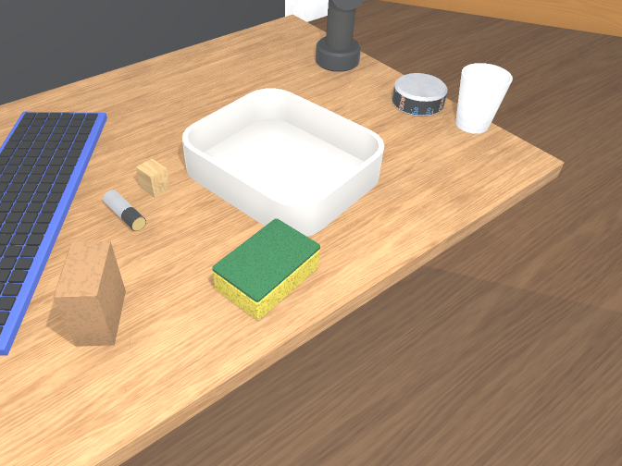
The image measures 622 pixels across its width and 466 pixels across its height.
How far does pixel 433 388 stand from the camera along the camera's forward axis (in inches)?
51.97

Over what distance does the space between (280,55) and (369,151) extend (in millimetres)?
360

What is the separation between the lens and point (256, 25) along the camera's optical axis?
1.16m

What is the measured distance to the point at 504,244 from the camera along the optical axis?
1.68 metres

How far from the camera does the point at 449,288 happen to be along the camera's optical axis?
1.55 m

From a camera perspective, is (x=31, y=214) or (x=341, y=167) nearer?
(x=31, y=214)

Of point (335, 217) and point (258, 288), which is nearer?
point (258, 288)

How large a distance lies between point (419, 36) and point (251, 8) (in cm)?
176.7

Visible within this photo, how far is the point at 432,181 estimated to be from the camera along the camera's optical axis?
0.77 m

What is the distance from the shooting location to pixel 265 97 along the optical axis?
830mm

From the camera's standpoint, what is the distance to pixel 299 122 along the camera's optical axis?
2.740ft

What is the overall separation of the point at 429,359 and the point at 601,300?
21.42 inches

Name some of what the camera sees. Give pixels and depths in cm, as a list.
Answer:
- can [419,94]: 86.6 cm
- bin [283,159]: 78.5 cm
- box [91,293]: 49.6 cm

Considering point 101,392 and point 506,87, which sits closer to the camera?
point 101,392

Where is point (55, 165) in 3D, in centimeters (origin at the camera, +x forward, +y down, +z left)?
(73.1, -9.4, 35.2)

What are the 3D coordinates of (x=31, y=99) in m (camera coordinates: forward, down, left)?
(0.876, -0.221, 0.463)

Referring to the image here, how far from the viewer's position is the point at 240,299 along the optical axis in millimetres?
581

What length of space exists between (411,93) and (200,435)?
0.85 m
